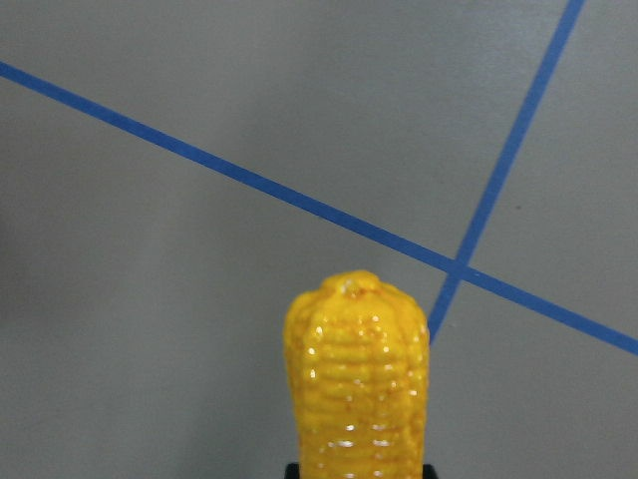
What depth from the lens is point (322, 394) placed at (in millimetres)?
197

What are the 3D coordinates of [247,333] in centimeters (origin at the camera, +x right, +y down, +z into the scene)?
(-5.3, 7.1, 33.9)

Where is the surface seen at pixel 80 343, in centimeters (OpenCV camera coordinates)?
(-18.2, 8.1, 35.1)

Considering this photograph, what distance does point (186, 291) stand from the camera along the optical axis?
0.34 metres

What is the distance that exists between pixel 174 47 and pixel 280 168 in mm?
118

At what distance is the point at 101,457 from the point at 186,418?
0.08 metres

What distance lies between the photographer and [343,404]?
19.5cm

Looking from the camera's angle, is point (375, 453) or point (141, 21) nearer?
point (375, 453)

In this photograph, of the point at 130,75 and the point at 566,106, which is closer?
the point at 566,106

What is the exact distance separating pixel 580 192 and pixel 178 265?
0.29 metres

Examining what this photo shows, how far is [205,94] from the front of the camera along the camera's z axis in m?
0.34

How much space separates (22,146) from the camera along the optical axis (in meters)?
0.35

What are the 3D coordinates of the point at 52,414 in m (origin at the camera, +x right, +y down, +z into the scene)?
(-0.207, 0.137, 0.355)

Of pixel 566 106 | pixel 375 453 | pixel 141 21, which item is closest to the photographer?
pixel 375 453

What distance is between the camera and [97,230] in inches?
13.62

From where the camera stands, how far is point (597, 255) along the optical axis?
317 mm

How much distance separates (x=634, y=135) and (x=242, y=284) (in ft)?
0.96

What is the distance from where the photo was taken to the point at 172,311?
34.3cm

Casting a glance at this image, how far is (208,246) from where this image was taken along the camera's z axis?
0.34 metres

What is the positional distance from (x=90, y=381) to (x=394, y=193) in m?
0.27

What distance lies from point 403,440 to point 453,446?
0.529ft

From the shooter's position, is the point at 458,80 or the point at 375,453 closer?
the point at 375,453

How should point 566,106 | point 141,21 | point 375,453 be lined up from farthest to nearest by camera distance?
1. point 141,21
2. point 566,106
3. point 375,453
